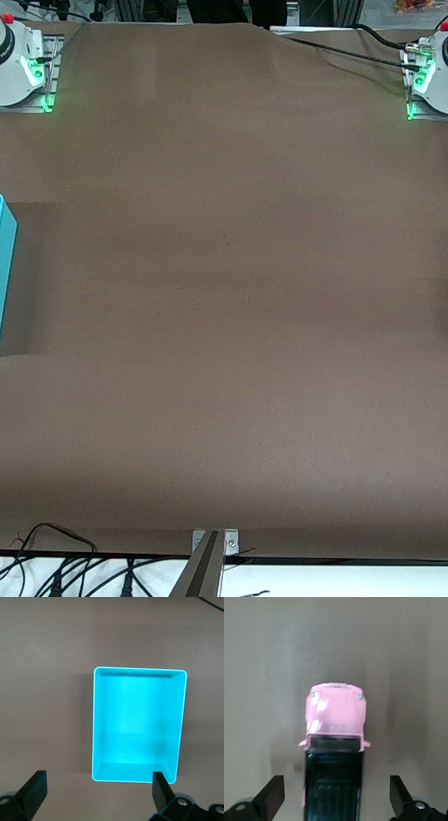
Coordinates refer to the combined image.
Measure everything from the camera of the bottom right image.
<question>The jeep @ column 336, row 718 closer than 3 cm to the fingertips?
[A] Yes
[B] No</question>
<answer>B</answer>
